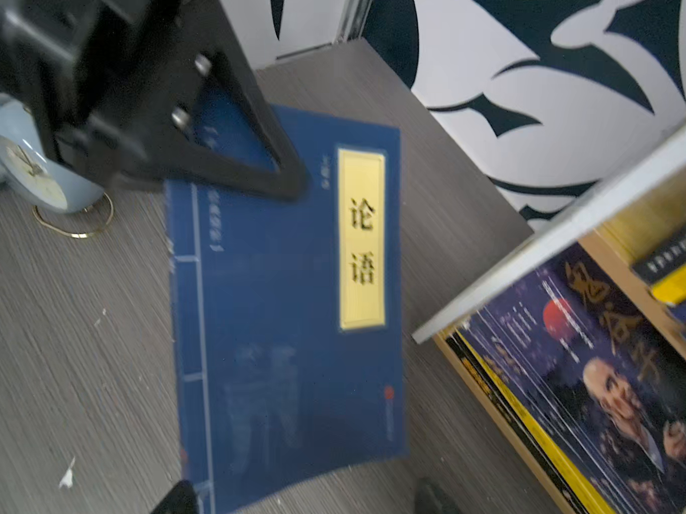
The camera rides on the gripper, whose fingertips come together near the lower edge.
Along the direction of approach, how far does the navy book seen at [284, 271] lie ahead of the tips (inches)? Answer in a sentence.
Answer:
Along the tool axis, the navy book seen at [284, 271] sits beyond the tool tip by 3.7 in.
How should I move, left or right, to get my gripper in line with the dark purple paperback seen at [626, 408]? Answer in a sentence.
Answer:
To reach the dark purple paperback seen at [626, 408], the hand has to go right.
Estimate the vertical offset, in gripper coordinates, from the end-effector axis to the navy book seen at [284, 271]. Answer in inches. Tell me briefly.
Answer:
It's 1.0 in up in the gripper's frame.
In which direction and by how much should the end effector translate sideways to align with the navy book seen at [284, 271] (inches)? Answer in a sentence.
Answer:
The sideways correction needed to align the end effector with the navy book seen at [284, 271] is 0.6 in to the left.
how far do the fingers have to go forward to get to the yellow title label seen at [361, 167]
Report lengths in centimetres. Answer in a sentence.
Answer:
To be level with the yellow title label seen at [361, 167], the gripper must still advance 14.0 cm.
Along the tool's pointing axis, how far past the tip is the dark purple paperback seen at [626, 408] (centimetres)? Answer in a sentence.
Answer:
Along the tool axis, the dark purple paperback seen at [626, 408] sits beyond the tool tip by 16.5 cm.
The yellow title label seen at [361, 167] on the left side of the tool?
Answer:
No
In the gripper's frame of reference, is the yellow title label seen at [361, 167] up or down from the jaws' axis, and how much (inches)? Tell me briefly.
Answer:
The gripper should go 2.6 in up.
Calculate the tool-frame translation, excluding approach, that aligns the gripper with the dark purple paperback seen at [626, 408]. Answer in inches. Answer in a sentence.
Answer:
Move the gripper 10.8 in to the right and 4.8 in down.
